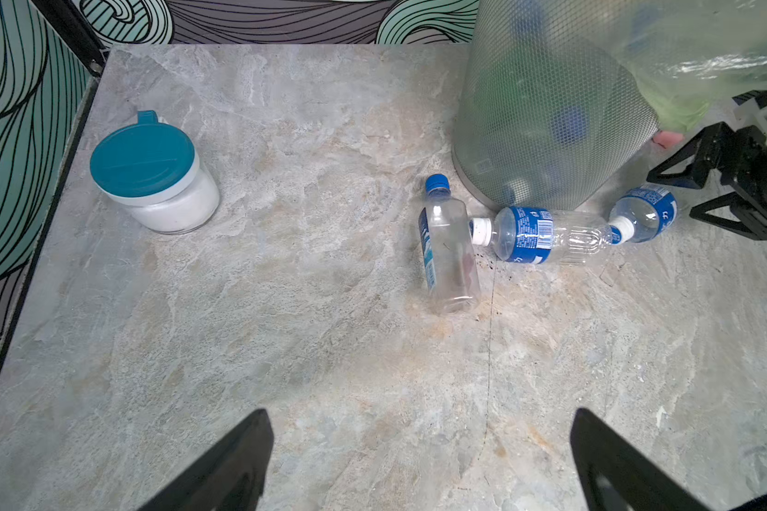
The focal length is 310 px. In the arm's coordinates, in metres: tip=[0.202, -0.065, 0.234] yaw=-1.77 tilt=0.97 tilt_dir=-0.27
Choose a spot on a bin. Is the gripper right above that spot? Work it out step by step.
Bin: at (550, 102)
Spot straight below the gripper: (390, 425)
Gap right in the image ≈ 0.131 m
Gap up in the image ≈ 0.243 m
Image right, in the arm's axes = (cos(yaw), sin(yaw)) = (cos(-1.77), sin(-1.77)) = (-0.198, -0.980)
Image up, in the arm's axes = (-sin(yaw), cos(yaw)) = (0.980, -0.198)
Move = gap right · image right + gap up · image up = 0.131 · (-0.198, -0.980) + 0.243 · (0.980, -0.198) = (0.212, -0.176) m
Goal = tip + move = (0.202, -0.065) + (0.212, -0.176) = (0.414, -0.241) m
Length of the move = √(0.212² + (-0.176)²) = 0.276 m
Lined up (within 0.02 m)? 0.276 ≥ 0.02, so no
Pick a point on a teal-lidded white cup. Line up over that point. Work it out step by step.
Teal-lidded white cup: at (153, 173)
Spot straight below the gripper: (390, 425)
Gap right in the image ≈ -0.234 m
Gap up in the image ≈ 0.195 m
Image right, in the arm's axes = (cos(yaw), sin(yaw)) = (cos(-1.77), sin(-1.77)) = (-0.198, -0.980)
Image up, in the arm's axes = (-sin(yaw), cos(yaw)) = (0.980, -0.198)
Move = gap right · image right + gap up · image up = -0.234 · (-0.198, -0.980) + 0.195 · (0.980, -0.198) = (0.237, 0.191) m
Goal = tip + move = (0.202, -0.065) + (0.237, 0.191) = (0.439, 0.126) m
Length of the move = √(0.237² + 0.191²) = 0.304 m
Lined up before the move (within 0.02 m)? 0.304 ≥ 0.02, so no
